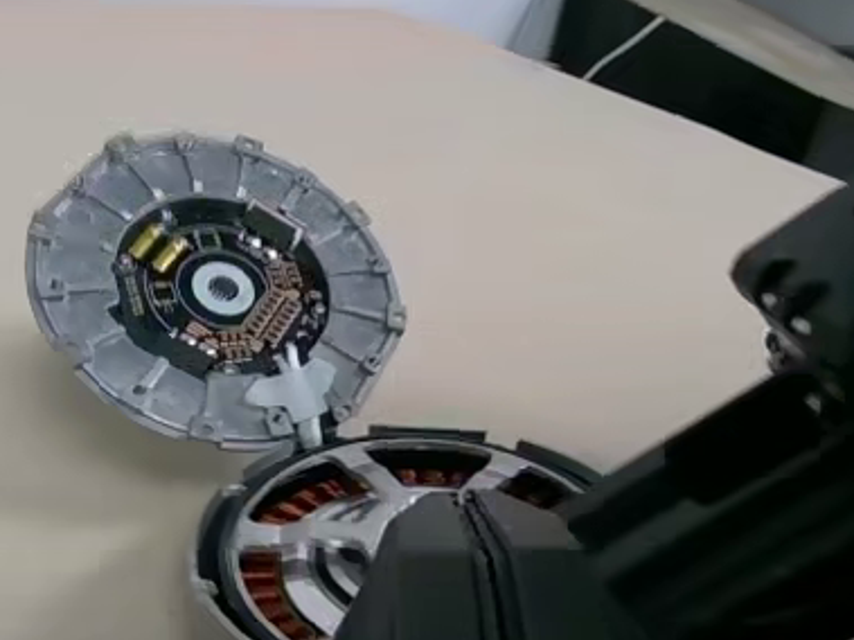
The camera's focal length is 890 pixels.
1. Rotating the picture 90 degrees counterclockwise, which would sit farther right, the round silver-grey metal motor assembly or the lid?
The round silver-grey metal motor assembly
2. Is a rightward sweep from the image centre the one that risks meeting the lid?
No
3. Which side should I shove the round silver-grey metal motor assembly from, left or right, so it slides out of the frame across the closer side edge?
Right
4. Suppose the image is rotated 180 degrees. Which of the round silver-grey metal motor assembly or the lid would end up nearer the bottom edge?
The lid
